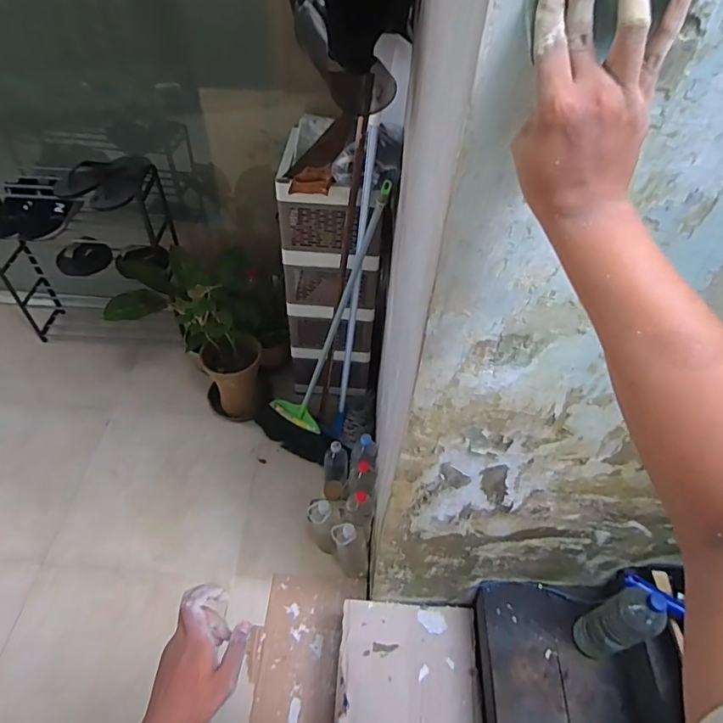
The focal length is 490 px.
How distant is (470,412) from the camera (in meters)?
0.700

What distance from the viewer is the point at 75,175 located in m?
1.578

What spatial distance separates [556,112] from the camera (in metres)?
0.320

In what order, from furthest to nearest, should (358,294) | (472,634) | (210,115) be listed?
(210,115) > (358,294) > (472,634)

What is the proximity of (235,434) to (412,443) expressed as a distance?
1214mm

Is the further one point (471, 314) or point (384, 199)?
point (384, 199)

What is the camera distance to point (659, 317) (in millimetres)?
323

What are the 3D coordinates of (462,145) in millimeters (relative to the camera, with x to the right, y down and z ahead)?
(86, -183, 415)

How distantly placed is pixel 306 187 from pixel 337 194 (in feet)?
0.294

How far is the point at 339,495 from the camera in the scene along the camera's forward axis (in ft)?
5.093

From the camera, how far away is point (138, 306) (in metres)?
1.655

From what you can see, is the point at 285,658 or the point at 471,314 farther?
the point at 285,658

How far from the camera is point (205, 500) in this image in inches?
65.41

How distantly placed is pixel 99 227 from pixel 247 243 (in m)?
0.611

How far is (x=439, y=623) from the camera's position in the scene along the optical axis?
127.1 centimetres

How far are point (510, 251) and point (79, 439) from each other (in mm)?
1800

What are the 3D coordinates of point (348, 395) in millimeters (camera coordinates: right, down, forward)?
(-51, 129, 1885)

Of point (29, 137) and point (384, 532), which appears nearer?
point (384, 532)

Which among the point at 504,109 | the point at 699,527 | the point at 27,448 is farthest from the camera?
the point at 27,448

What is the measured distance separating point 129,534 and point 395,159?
137.6 cm

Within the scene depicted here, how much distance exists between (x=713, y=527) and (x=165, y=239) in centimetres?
190.2

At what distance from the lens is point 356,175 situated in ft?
4.075

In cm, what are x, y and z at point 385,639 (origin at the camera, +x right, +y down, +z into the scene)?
(6.2, 70.9, 124.9)
